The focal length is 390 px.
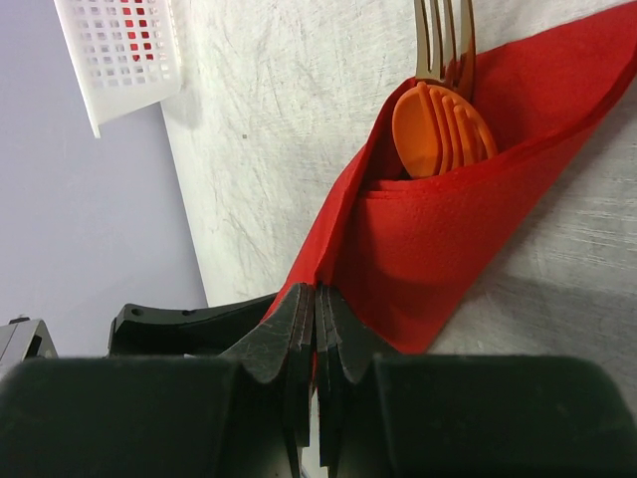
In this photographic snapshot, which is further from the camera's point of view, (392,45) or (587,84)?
(392,45)

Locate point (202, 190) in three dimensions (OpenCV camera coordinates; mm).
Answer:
(-149, -62, 514)

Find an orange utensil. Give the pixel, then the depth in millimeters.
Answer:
(438, 129), 115 millimeters

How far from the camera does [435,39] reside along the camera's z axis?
11.4 centimetres

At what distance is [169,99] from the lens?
554 mm

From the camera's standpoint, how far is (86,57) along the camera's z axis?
0.363 m

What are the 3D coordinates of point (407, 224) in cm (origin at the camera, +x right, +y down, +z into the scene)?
(2.8, -0.4, 12.0)

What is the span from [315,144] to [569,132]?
141 millimetres

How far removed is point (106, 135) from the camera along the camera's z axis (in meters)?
0.631

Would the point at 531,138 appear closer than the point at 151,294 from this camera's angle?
Yes

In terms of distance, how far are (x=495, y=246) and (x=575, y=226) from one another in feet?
0.069

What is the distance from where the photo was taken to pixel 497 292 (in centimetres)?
13.1

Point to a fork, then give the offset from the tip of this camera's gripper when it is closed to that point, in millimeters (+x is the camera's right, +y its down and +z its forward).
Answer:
[445,41], offset (41, -76, -36)

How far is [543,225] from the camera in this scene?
0.361 ft

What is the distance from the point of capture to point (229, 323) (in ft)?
0.869

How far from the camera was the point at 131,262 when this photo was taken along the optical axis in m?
0.688

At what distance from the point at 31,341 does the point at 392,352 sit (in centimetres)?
18.6

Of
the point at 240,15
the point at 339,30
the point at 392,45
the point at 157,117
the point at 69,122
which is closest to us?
the point at 392,45

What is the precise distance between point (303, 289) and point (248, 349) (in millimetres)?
51
